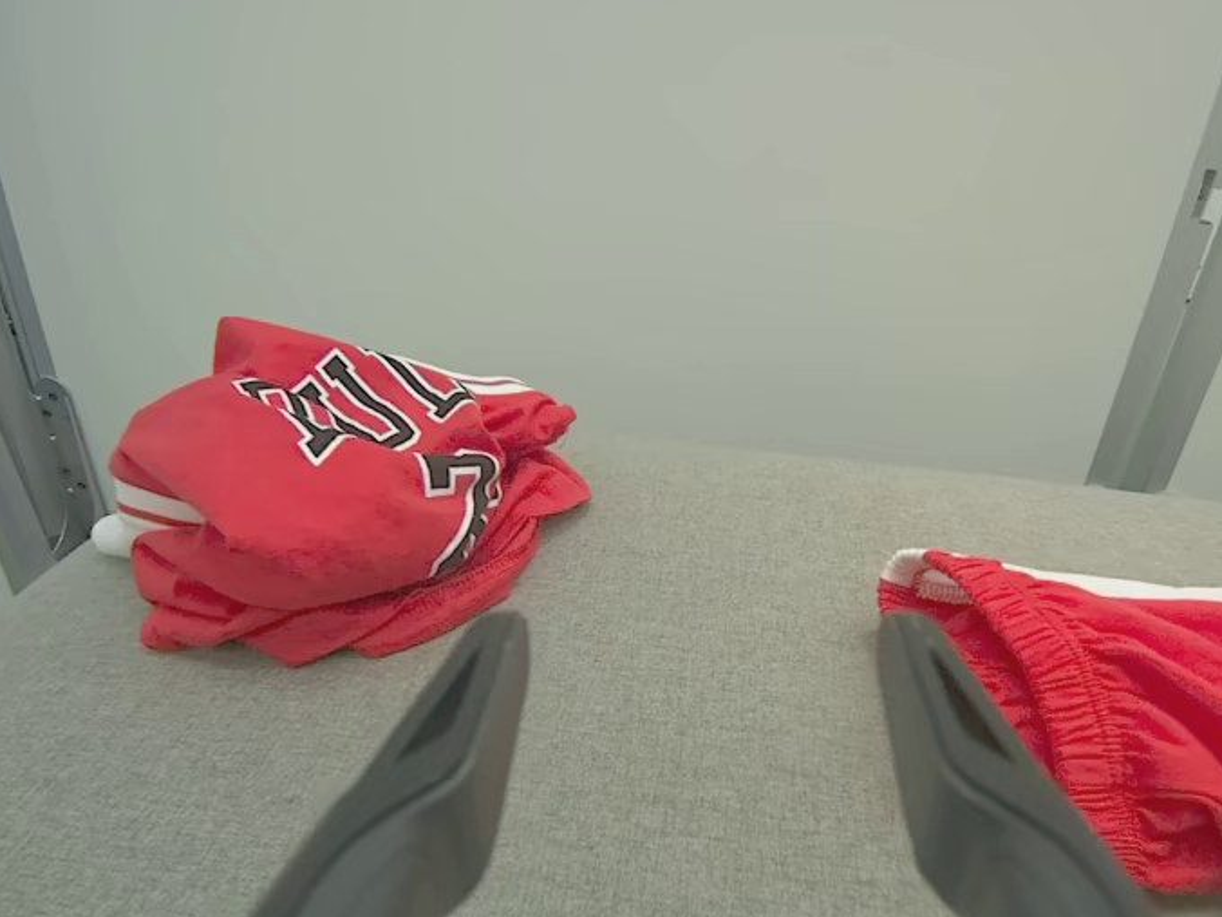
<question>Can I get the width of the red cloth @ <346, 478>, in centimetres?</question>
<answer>15.6 cm</answer>
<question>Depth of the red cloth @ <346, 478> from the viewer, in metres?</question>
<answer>0.290 m</answer>
